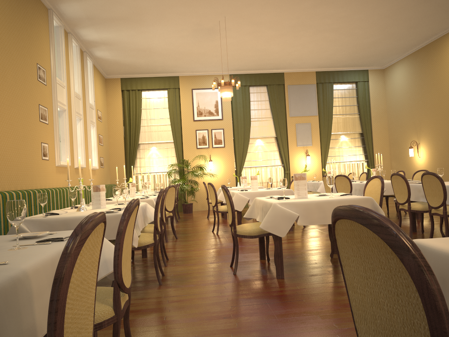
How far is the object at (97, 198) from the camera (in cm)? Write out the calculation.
Edges: (97, 185), (99, 209)
True size ≈ 28.0 cm
Size in the image = √((99 − 97)² + (209 − 185)²) = 24 px
Focal length ≈ 390 px
Depth = focal length × true size ÷ size in the image = 390 × 28.0 ÷ 24 = 455.0 cm
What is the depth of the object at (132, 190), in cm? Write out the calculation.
Edges: (132, 182), (132, 197)
True size ≈ 28.3 cm
Size in the image = 197 − 182 = 15 px
Depth = focal length × true size ÷ size in the image = 390 × 28.3 ÷ 15 = 735.8 cm
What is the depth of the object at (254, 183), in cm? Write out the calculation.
Edges: (253, 175), (254, 190)
True size ≈ 27.6 cm
Size in the image = √((254 − 253)² + (190 − 175)²) = 15 px
Depth = focal length × true size ÷ size in the image = 390 × 27.6 ÷ 15 = 717.6 cm
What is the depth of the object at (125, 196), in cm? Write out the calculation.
Edges: (122, 187), (125, 206)
True size ≈ 24.6 cm
Size in the image = √((125 − 122)² + (206 − 187)²) = 19 px
Depth = focal length × true size ÷ size in the image = 390 × 24.6 ÷ 19 = 504.9 cm
